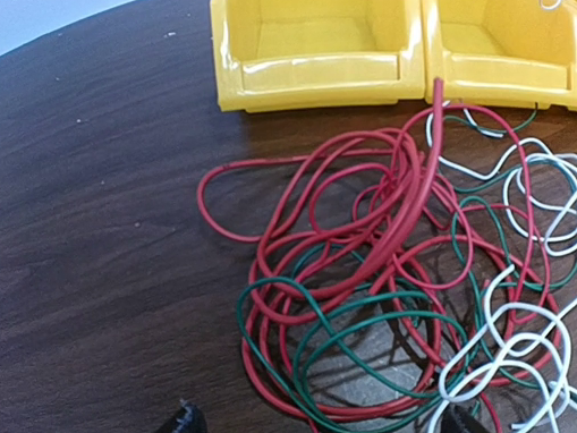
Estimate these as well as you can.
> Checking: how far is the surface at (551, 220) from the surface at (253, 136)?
18.5 cm
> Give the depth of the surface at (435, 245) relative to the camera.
17.5 cm
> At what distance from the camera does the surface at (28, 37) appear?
46.0 cm
